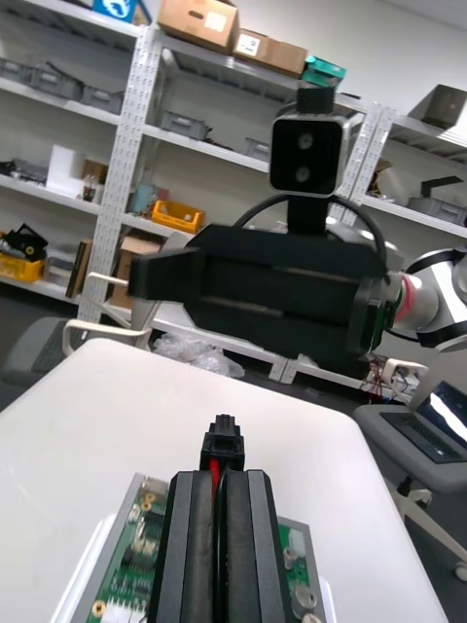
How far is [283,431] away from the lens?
33.37 inches

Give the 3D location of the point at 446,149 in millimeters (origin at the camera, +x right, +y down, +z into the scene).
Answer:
(1459, -1088, 2555)

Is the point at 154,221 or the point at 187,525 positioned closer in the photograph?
the point at 187,525

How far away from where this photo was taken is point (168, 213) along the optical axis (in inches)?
106.17

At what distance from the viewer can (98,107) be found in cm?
235.1

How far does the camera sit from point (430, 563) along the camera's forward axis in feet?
5.030

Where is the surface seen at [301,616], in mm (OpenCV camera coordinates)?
(57, 246, 302)

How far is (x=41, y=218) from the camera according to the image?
288.8 centimetres

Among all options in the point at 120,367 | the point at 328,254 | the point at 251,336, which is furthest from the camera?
the point at 120,367

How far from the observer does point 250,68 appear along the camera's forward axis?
2254mm

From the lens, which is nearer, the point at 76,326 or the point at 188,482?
the point at 188,482

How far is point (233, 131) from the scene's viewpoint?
2.825 m

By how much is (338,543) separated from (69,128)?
304.5cm

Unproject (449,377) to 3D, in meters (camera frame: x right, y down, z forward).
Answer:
(1.003, 0.307, 1.729)

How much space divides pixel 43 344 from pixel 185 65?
224.9cm

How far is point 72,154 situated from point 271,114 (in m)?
1.435

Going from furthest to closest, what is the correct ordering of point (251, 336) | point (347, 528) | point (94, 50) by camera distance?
point (94, 50)
point (347, 528)
point (251, 336)

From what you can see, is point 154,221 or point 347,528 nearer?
point 347,528

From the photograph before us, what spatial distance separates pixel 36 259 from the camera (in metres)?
2.662

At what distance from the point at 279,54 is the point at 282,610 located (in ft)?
8.470

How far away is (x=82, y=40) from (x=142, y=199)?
1222 mm

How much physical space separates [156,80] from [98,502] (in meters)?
2.497

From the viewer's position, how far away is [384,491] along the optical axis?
29.59 inches
